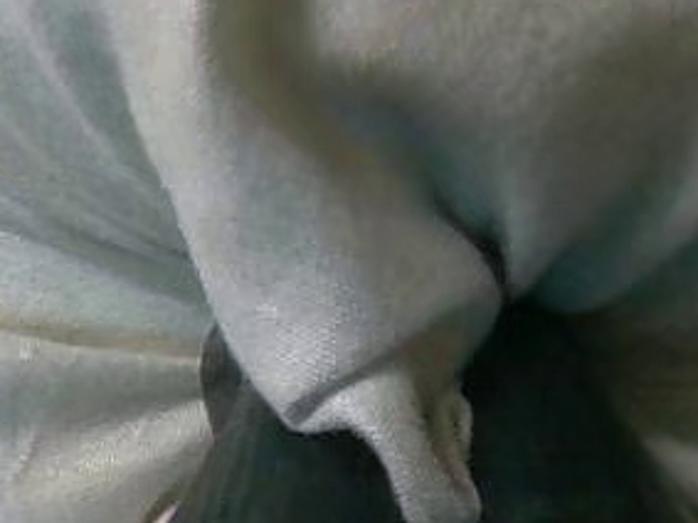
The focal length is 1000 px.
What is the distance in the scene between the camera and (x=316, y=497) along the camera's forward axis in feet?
0.200

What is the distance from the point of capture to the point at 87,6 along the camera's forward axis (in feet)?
0.209

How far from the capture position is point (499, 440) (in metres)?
0.065

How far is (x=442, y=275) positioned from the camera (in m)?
0.064

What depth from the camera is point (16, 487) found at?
3.93 inches

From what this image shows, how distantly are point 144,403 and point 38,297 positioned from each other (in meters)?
0.015

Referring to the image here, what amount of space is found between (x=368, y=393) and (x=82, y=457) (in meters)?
0.048

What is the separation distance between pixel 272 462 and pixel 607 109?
2.9 cm

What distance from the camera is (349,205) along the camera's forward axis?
2.38 inches

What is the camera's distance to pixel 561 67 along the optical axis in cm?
5.6

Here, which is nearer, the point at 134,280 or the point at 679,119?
the point at 679,119

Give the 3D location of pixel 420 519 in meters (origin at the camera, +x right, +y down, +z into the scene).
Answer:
(0.004, 0.016, 0.062)

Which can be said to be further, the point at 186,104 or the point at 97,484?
the point at 97,484

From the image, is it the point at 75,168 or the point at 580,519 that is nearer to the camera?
the point at 580,519

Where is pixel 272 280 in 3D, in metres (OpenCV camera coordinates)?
(-0.005, 0.001, 0.061)

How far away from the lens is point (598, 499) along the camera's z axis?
0.063 m

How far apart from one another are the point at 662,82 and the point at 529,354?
22mm

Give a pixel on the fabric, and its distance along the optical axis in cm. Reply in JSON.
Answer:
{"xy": [341, 136], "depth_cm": 6.0}
